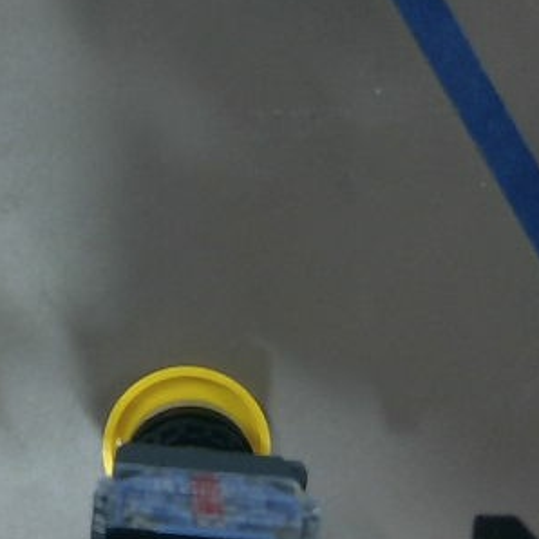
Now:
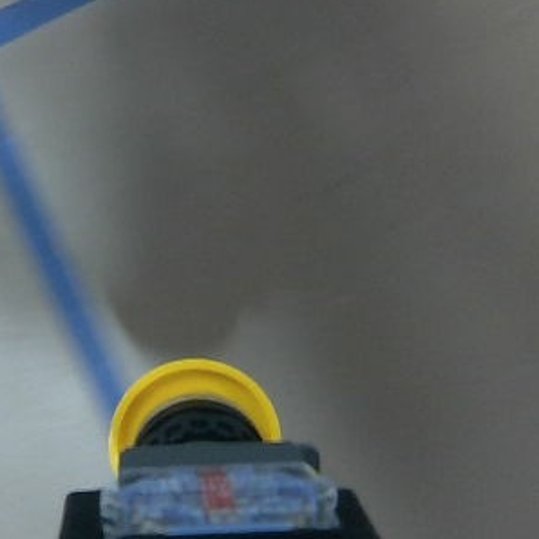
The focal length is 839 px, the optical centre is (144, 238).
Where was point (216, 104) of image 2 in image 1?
out of view
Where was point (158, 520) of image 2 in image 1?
moved
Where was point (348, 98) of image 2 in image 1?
out of view
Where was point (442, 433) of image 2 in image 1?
out of view
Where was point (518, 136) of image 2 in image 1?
out of view
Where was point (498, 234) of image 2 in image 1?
out of view
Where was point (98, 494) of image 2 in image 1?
moved
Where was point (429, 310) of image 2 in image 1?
out of view
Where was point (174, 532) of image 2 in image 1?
moved
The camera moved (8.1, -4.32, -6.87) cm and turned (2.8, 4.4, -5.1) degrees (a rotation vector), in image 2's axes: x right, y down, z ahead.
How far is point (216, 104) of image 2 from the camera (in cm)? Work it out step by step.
In image 1: out of view, so can't triangulate
Depth ≈ 26.7 cm
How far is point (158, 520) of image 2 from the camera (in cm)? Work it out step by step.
In image 1: it moved, so can't triangulate
Depth ≈ 13.1 cm
